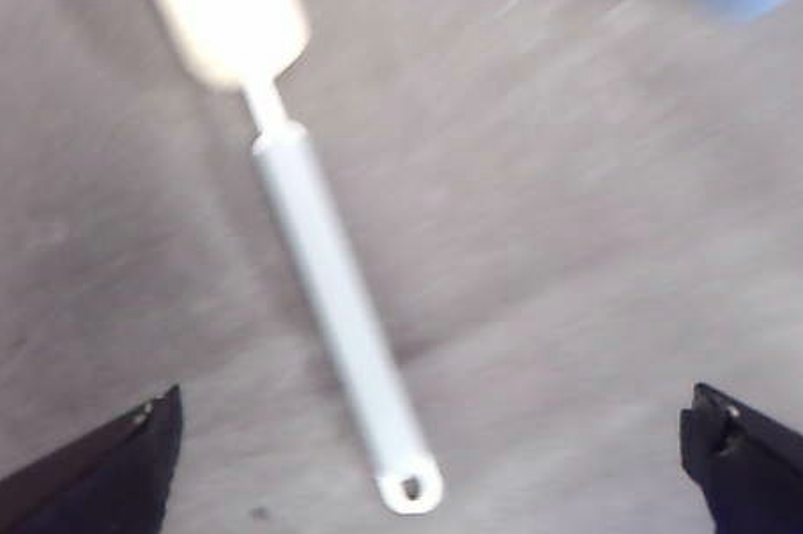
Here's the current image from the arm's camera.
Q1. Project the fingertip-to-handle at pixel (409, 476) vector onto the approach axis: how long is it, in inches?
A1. Approx. 5.9 in.

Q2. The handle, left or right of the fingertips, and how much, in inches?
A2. 0.4 in to the left, roughly.

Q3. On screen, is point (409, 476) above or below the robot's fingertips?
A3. In the 2D image, point (409, 476) is below the robot's fingertips.

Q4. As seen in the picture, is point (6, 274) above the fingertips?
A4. Yes.

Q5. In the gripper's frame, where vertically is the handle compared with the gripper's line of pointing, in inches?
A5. 4.8 in down relative to the gripper axis.

